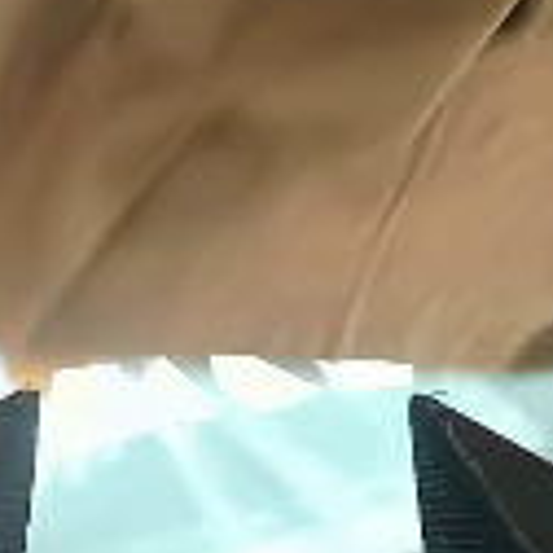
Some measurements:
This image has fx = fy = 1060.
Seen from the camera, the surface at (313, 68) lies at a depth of 0.45 metres.
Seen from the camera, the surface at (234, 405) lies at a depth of 0.50 metres.
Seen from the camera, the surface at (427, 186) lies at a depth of 0.52 metres.
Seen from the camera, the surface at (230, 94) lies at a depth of 0.43 metres.
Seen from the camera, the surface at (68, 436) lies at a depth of 0.45 metres.
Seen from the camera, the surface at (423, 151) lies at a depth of 0.51 metres.
